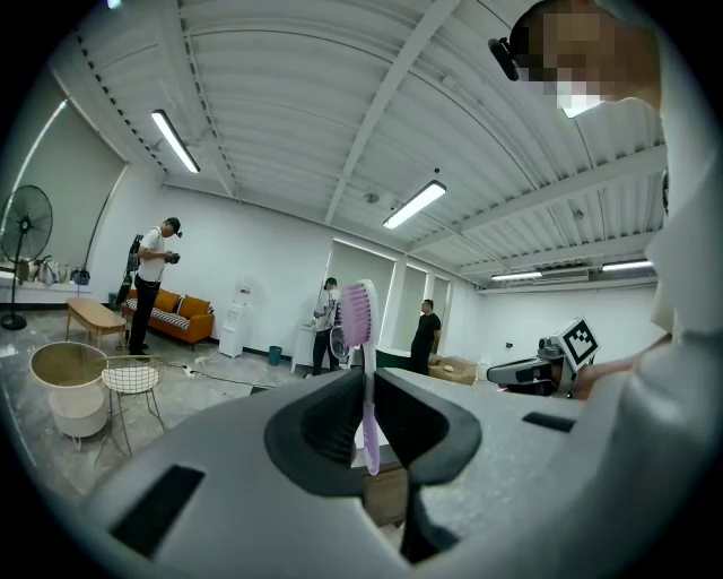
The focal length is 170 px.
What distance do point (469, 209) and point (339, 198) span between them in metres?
1.820

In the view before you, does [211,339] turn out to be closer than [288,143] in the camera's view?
No

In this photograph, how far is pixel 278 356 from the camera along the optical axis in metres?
2.435

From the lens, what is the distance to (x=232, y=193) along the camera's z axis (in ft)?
7.466

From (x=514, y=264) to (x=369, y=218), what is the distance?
302.1 cm

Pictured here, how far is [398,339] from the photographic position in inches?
145.55

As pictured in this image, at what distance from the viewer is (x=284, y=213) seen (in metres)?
2.904

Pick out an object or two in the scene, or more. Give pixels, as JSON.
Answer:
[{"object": "toothbrush", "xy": [362, 329]}]

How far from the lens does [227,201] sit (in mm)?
2462

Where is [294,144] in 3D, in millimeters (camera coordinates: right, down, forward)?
(-781, -1596, 1481)

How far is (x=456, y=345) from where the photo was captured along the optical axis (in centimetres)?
424.3

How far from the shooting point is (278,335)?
273.9 centimetres

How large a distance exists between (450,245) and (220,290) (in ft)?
14.281

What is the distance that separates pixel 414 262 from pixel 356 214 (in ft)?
6.182

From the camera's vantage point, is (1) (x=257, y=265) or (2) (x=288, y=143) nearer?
(2) (x=288, y=143)

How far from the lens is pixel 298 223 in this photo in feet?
9.876

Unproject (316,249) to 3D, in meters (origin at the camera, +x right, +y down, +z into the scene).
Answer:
(-0.908, -0.730, 3.136)

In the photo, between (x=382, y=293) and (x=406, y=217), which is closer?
(x=406, y=217)
